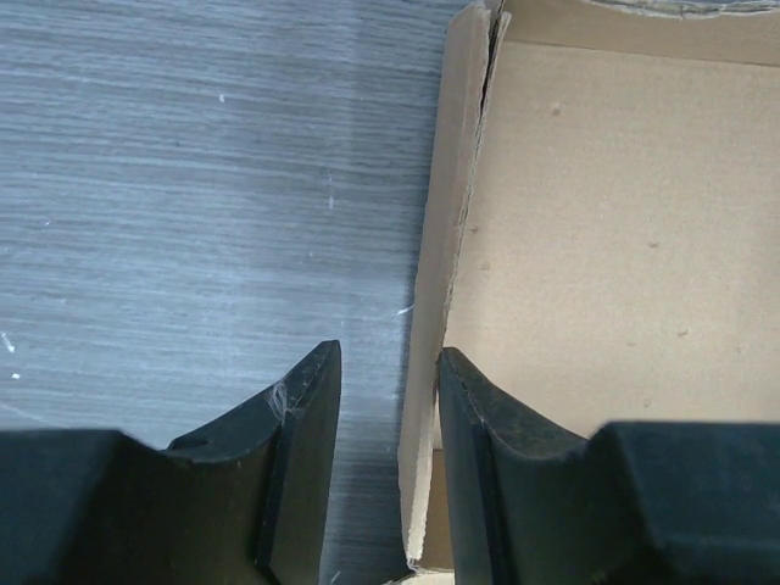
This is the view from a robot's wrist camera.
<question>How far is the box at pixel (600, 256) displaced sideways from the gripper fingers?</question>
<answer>8.9cm to the right</answer>
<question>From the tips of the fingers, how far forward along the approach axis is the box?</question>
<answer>5.5cm</answer>
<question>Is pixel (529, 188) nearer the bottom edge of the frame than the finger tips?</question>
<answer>no</answer>
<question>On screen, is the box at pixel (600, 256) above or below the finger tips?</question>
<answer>above</answer>
